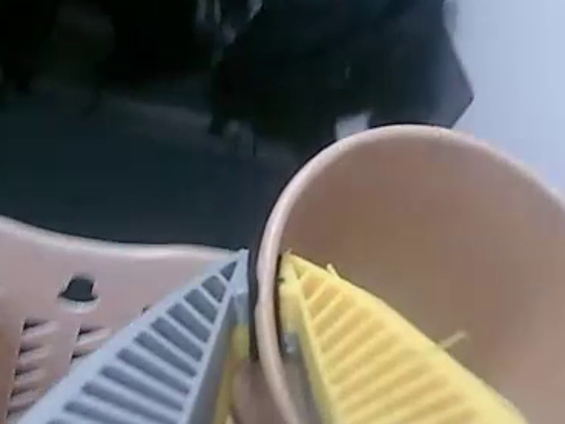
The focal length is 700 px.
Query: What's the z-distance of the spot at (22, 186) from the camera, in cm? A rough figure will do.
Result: 40 centimetres or so.
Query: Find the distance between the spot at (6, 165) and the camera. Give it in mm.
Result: That's 404 millimetres.
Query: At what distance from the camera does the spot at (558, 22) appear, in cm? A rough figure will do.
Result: It's roughly 73 centimetres from the lens.
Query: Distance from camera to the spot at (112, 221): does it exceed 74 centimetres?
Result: no
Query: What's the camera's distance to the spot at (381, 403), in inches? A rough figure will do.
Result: About 4 inches from the camera.
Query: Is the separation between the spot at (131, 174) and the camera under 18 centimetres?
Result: no
